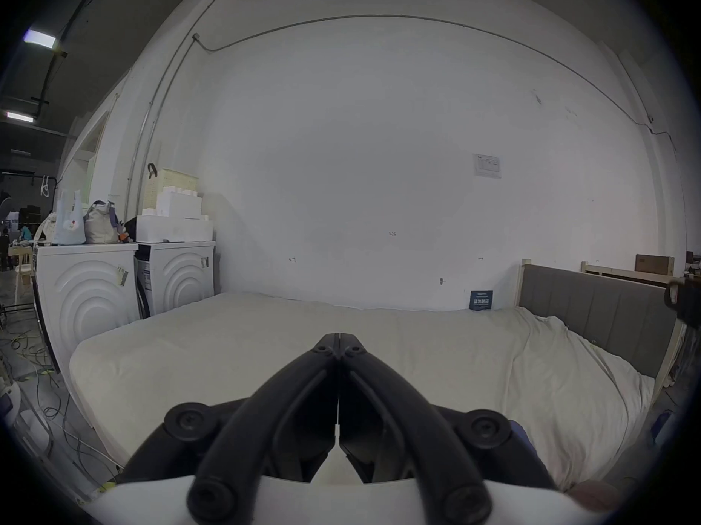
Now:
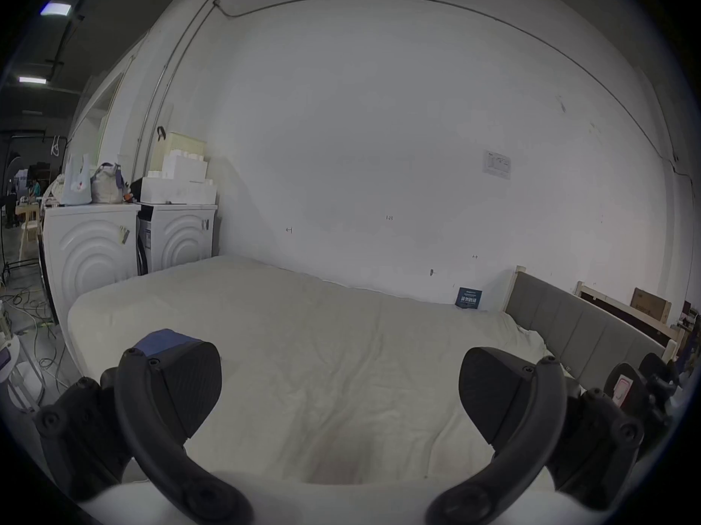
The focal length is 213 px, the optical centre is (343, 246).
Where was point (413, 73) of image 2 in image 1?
[394, 90]
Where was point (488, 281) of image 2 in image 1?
[496, 279]
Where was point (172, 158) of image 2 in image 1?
[166, 195]
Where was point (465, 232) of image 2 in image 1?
[467, 236]
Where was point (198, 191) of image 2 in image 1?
[194, 228]
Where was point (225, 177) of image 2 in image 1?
[220, 213]
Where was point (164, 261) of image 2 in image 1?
[166, 303]
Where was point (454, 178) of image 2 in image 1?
[448, 186]
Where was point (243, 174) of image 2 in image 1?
[238, 208]
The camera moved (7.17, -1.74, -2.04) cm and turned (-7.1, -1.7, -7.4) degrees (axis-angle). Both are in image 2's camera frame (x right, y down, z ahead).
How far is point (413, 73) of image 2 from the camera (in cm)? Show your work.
In image 1: (394, 90)
Lens distortion: too large to triangulate
Estimated depth ~ 112.1 cm
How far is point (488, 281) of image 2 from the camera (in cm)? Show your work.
In image 1: (496, 279)
Lens distortion: too large to triangulate
Estimated depth ~ 120.4 cm
